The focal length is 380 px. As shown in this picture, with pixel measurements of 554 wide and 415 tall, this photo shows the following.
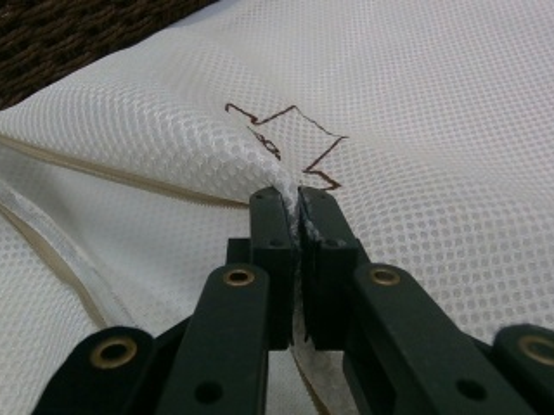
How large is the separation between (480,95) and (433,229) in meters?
0.115

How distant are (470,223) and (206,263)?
3.83 inches

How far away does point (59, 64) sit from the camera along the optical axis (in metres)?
0.231

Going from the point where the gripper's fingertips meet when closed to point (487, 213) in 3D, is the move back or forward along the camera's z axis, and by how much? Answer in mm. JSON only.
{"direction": "forward", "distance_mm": 29}

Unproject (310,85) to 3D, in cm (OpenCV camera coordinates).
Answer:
(2.0, -7.4, 22.7)

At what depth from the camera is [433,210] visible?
149mm

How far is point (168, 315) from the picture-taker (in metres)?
0.124

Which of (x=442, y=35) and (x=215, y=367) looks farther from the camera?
(x=442, y=35)

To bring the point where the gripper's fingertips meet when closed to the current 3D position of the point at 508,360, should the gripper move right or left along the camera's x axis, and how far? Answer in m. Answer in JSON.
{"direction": "right", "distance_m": 0.029}

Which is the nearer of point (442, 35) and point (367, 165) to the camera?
point (367, 165)

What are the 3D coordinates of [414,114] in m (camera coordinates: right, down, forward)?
(0.076, -0.051, 0.209)

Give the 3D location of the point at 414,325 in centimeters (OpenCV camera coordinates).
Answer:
(2.2, 1.9, 6.1)

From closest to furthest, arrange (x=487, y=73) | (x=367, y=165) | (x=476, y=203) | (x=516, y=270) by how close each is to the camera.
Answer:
(x=516, y=270) → (x=476, y=203) → (x=367, y=165) → (x=487, y=73)

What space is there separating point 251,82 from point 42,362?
0.571ft

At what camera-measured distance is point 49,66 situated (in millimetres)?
226

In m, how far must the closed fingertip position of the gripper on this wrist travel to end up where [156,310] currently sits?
0.057

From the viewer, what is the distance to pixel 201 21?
0.914 feet

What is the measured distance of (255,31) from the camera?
0.264 metres

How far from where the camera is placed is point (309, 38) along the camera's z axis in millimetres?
255

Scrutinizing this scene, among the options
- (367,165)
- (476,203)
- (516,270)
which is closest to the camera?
(516,270)

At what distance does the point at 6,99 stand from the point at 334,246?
23.0 cm

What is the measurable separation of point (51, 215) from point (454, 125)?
205mm

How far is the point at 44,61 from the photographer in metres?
0.223

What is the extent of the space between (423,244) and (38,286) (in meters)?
0.144

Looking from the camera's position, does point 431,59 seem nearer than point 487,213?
No

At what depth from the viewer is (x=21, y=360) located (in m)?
0.116

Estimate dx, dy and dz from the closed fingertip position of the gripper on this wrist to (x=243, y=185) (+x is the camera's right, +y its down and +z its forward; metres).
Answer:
(-0.017, -0.014, 0.014)
